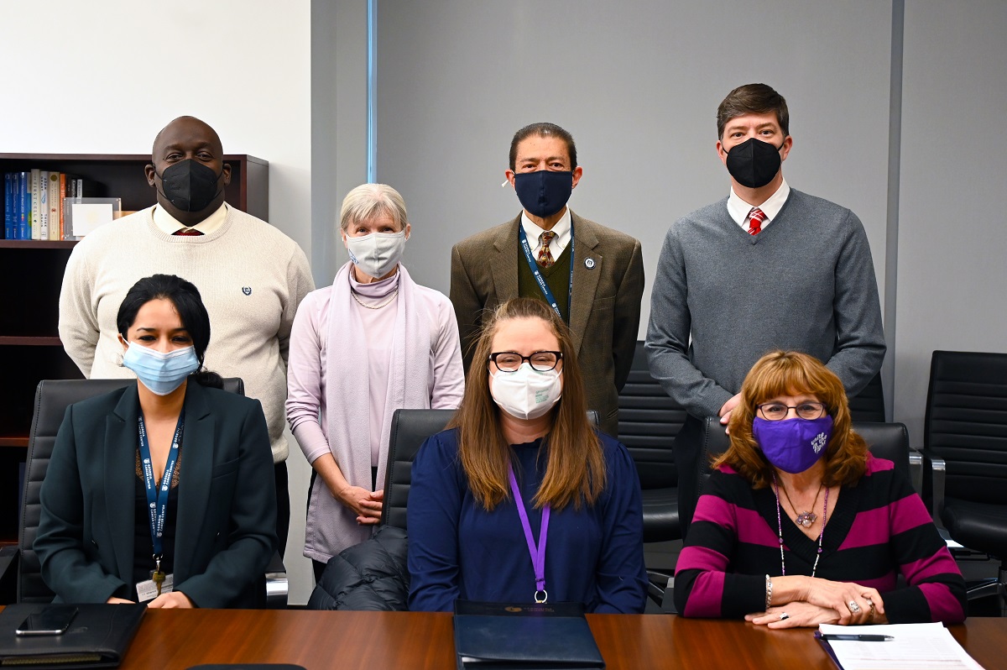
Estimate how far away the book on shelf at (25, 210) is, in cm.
388.7
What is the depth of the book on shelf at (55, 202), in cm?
389.3
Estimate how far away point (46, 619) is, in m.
1.670
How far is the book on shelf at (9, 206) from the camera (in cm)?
389.3
